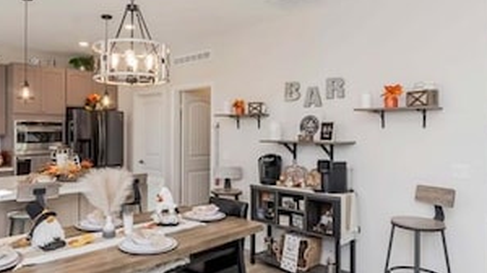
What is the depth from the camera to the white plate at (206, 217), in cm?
285.1
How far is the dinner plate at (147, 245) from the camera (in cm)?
216.2
